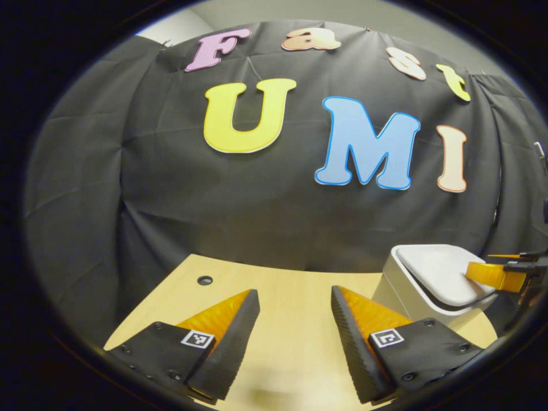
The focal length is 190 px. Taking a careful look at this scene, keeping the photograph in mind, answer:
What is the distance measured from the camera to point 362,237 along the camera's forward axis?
578 mm

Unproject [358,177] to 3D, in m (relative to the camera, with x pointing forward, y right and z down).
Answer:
(0.529, 0.265, -0.102)

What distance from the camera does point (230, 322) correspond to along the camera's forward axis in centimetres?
9.3

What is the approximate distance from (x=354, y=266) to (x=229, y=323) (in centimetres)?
64.7

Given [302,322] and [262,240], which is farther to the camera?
[262,240]

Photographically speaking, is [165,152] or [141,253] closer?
[165,152]

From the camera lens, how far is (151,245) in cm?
72.8

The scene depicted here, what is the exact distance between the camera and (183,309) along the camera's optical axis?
0.426 metres

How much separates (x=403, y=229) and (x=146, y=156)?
1.071 meters

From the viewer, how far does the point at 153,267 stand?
750 mm

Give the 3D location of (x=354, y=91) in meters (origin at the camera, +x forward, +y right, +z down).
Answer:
(0.462, 0.258, -0.446)

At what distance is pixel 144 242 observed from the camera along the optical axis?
2.399 ft

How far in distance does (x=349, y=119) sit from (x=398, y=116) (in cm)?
19.5

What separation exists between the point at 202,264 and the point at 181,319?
1.057ft

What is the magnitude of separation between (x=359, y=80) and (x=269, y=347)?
0.963 meters

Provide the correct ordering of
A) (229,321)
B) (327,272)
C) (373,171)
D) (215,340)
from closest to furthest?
1. (215,340)
2. (229,321)
3. (373,171)
4. (327,272)

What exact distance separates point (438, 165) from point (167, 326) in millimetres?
820

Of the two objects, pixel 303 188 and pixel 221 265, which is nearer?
pixel 303 188

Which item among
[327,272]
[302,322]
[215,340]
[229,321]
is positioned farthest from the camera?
[327,272]

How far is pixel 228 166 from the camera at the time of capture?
1.903 feet

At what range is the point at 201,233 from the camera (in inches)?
26.36

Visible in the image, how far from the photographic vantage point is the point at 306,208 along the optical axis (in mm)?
579

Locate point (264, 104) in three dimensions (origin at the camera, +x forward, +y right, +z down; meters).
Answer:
(0.521, -0.042, -0.381)
